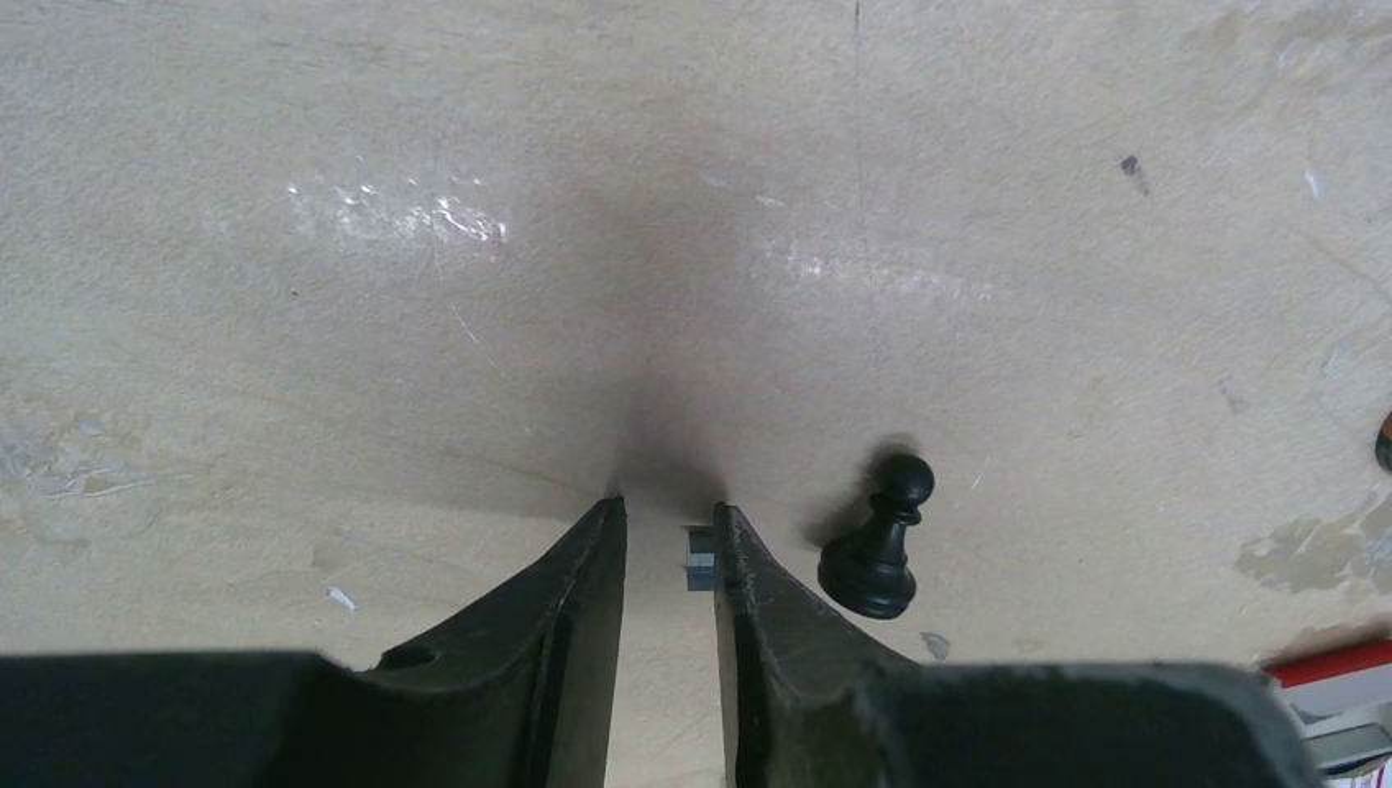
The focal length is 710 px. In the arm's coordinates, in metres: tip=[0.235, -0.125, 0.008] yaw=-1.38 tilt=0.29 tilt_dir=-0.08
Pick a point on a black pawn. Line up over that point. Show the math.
Black pawn: pixel (862, 570)
Spot straight below the gripper: (668, 508)
Offset right in the image ≈ 0.040 m
Offset up in the image ≈ -0.009 m
Image right, in the arm's axes = (cos(yaw), sin(yaw)) = (cos(-1.38), sin(-1.38)) = (0.190, -0.982)
Image up, in the arm's axes = (-sin(yaw), cos(yaw)) = (0.982, 0.190)
Move = offset right × image right + offset up × image up = 0.040 × (0.190, -0.982) + (-0.009) × (0.982, 0.190) = (-0.001, -0.041) m
Goal = tip + move = (0.235, -0.125) + (-0.001, -0.041) = (0.234, -0.166) m
Distance to move = √((-0.001)² + (-0.041)²) = 0.041 m
Lined up before the move (within 0.02 m)? 0.041 ≥ 0.02, so no
